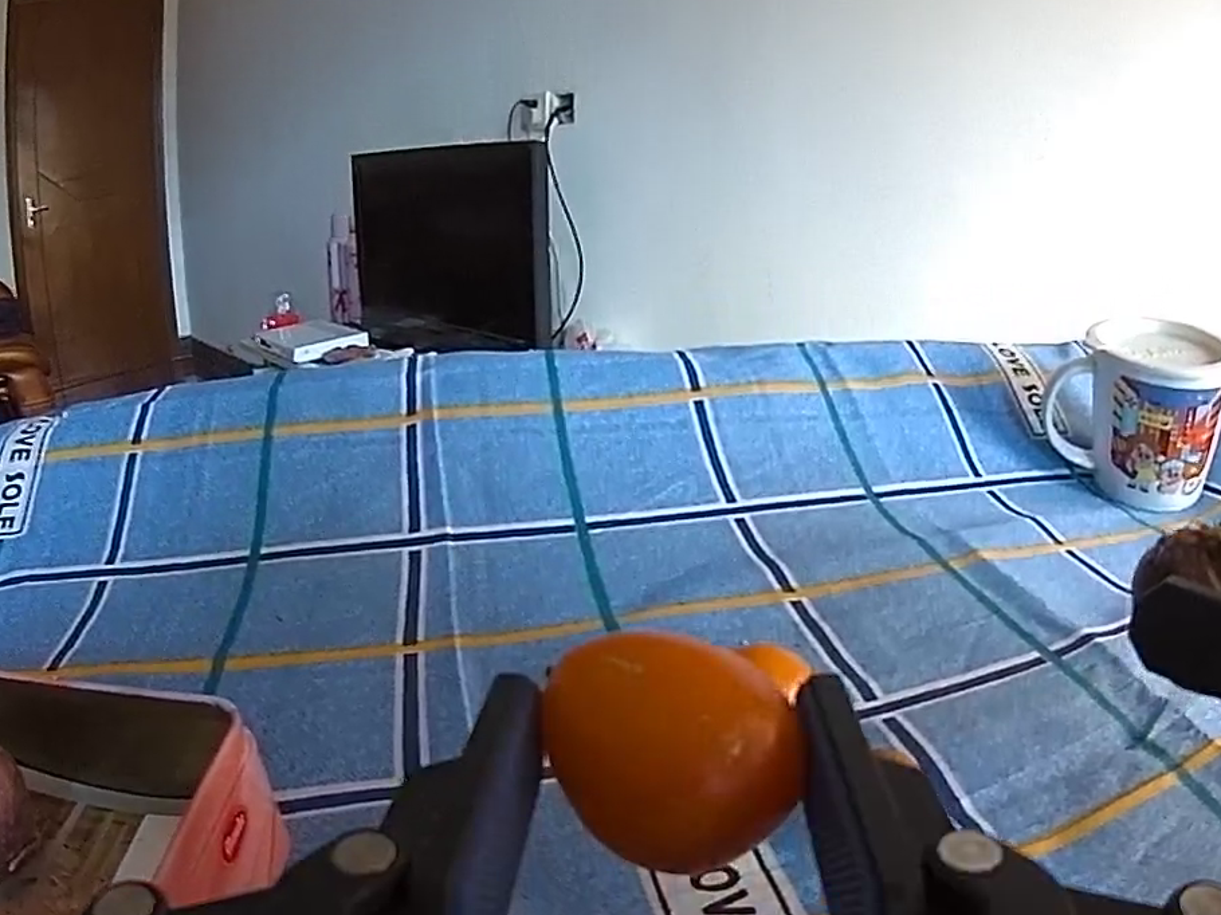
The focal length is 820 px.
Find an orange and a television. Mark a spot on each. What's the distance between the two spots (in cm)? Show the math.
Orange: at (678, 756), depth ≈ 10.4 cm
Television: at (447, 223), depth ≈ 176.1 cm
Difference in the image plane ≈ 81.8 cm
Depth difference = 176.1 - 10.4 = 165.7 cm
Straight-line distance = √(difference in the image plane² + depth difference²) = √(81.8² + 165.7²) = 184.8 cm
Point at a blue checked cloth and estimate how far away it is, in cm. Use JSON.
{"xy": [328, 549], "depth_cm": 35.5}
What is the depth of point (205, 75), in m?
3.04
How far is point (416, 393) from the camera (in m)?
0.42
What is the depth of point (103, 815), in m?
0.20
